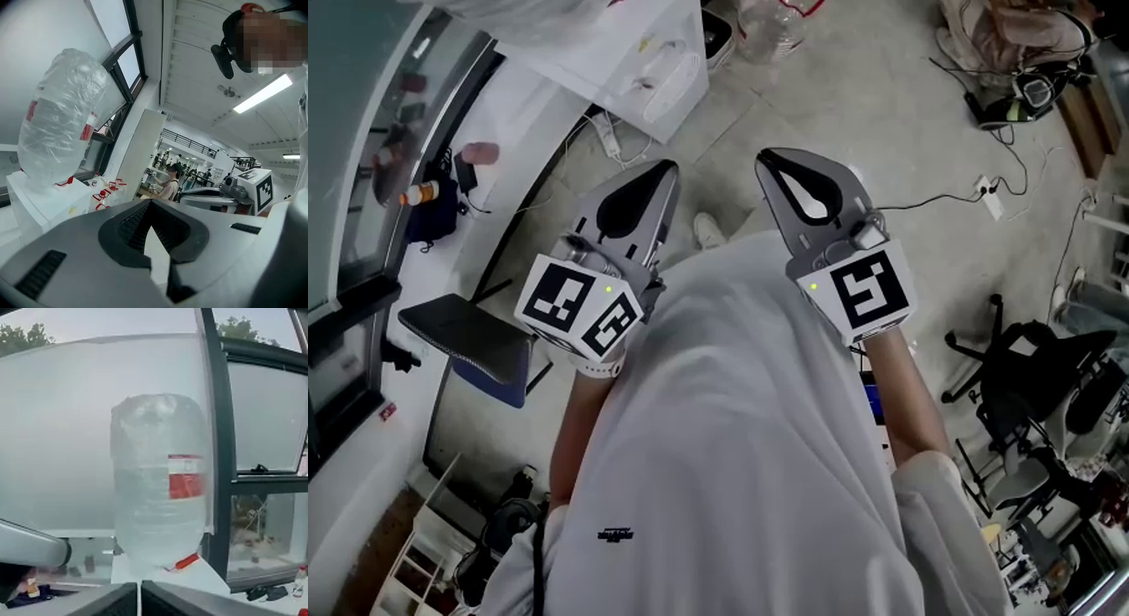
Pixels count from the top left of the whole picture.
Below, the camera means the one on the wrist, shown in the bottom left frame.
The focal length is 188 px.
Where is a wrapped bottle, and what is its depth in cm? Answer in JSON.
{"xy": [162, 462], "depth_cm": 41.0}
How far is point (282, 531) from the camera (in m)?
1.184
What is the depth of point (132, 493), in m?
0.435
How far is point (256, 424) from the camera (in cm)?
110.6
